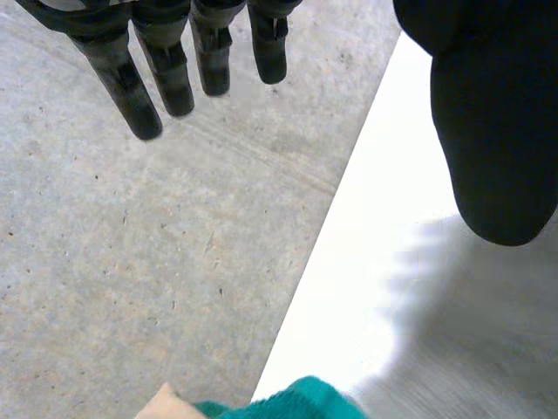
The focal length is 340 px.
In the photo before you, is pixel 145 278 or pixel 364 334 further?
pixel 145 278

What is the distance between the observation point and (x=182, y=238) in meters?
0.477

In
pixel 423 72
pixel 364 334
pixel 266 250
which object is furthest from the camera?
pixel 266 250

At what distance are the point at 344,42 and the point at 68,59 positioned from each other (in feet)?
1.375

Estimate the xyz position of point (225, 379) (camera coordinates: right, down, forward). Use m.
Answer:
(-0.075, 0.230, 0.469)

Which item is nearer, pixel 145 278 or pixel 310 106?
pixel 145 278

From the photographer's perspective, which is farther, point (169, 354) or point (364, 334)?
point (169, 354)

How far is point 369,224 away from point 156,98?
348mm

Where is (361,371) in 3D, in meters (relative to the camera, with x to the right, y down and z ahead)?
(0.060, 0.117, 0.251)

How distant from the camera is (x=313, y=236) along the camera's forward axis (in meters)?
0.520

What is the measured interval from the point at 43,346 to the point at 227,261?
0.826 ft

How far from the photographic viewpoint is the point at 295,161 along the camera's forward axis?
1.728ft

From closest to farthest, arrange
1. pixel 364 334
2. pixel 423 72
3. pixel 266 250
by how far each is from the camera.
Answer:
pixel 364 334 < pixel 423 72 < pixel 266 250

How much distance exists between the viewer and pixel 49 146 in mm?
451

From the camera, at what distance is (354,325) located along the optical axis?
291 mm

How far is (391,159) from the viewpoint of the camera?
0.375 metres

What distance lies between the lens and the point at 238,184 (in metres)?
0.503

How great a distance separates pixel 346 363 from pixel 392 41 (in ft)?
1.780

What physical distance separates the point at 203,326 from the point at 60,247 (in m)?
0.214

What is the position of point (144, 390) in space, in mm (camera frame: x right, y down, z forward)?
(-178, 234, 445)

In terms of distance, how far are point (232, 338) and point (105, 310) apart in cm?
17.2

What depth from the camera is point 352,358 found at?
27.1 cm

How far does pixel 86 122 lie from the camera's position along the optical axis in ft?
1.525
